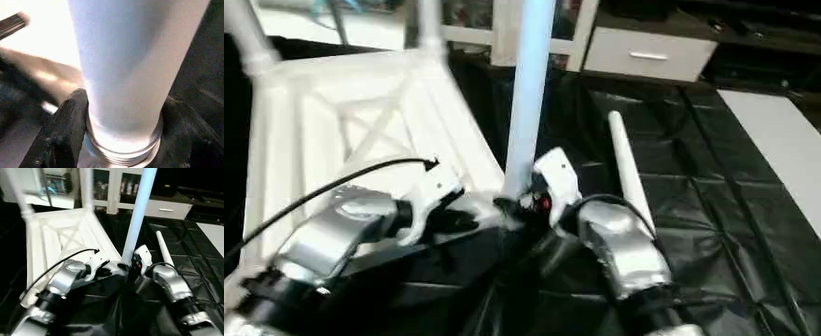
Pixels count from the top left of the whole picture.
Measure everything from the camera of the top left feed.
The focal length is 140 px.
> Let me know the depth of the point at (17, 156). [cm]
12.8 cm
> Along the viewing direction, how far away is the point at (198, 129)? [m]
0.067 m
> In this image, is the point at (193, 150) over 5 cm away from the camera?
yep
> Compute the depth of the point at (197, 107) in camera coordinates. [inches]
6.3 in
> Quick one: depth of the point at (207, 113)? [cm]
15.5 cm
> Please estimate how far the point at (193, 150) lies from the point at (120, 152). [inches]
1.6 in
